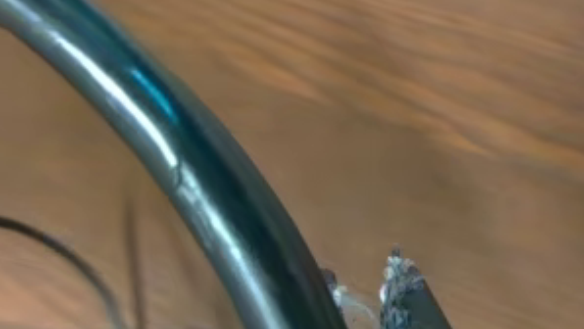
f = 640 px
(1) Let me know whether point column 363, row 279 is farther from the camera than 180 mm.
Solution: Yes.
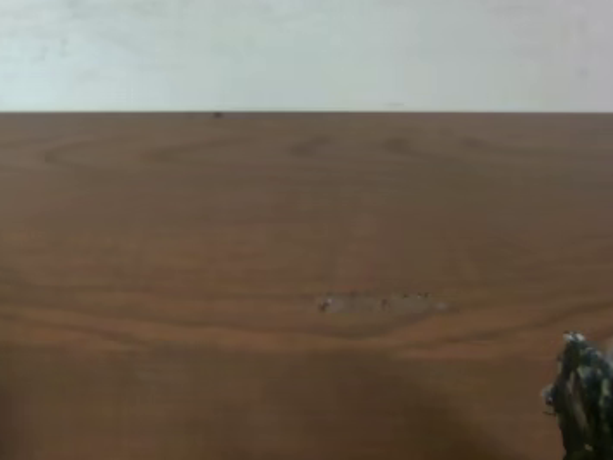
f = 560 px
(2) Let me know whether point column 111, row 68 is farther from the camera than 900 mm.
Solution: No.
